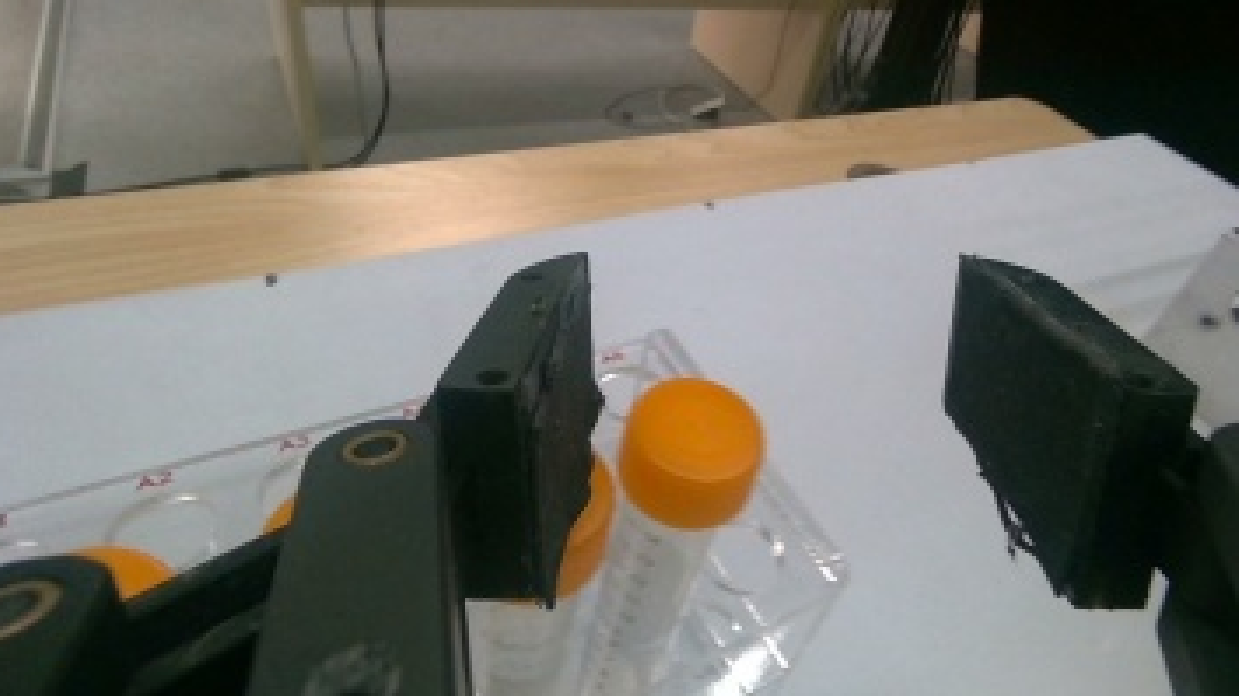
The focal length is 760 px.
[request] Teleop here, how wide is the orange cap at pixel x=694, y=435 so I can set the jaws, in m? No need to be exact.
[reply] 0.02 meters, roughly.
